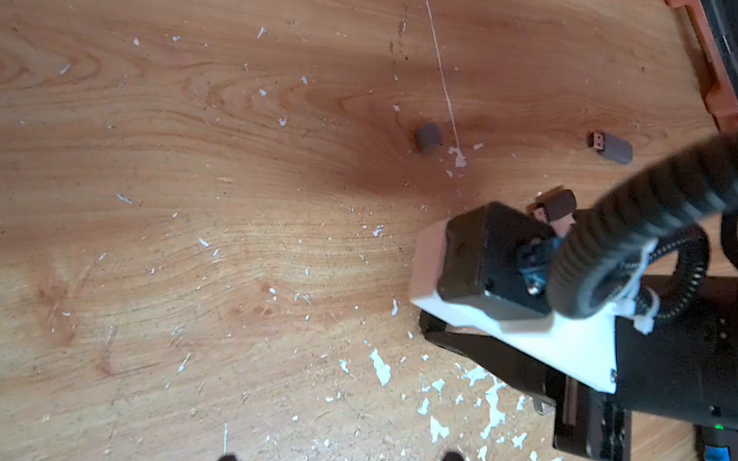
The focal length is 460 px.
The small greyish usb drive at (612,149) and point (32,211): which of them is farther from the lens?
The small greyish usb drive at (612,149).

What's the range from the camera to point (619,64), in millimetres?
It's roughly 437mm from the lens.

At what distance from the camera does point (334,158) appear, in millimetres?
Approximately 261mm.

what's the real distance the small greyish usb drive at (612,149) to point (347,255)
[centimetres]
It's about 27.3cm.

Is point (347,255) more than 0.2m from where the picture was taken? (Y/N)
Y.

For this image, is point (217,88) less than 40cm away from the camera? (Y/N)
Y.

